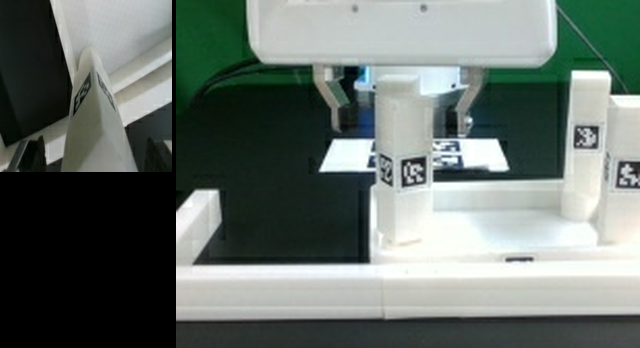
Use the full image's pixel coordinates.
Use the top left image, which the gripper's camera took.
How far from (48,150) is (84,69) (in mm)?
100

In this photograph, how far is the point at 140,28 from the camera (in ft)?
0.572

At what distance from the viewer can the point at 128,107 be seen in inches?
6.66

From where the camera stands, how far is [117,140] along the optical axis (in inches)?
2.43

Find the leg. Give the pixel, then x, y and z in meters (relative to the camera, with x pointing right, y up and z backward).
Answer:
[94,115], at (0.004, -0.009, -0.065)

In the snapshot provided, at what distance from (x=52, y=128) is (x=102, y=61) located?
0.329 ft

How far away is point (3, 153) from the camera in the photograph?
206mm

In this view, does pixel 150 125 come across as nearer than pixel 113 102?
No

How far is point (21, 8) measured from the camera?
167 millimetres

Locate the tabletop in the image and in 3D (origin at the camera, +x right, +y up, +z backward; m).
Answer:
(115, 34), at (0.041, 0.040, -0.175)

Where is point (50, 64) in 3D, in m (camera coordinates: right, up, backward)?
(-0.055, 0.017, -0.184)

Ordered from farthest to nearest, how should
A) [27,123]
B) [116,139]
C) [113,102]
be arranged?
1. [27,123]
2. [113,102]
3. [116,139]

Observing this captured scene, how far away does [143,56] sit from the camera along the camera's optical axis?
6.95 inches

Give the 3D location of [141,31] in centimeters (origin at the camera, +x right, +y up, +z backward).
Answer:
(7.8, 4.3, -17.5)

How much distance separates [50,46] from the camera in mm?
178

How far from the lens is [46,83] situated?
190mm

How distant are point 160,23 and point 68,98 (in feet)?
0.496

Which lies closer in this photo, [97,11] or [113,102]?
[113,102]
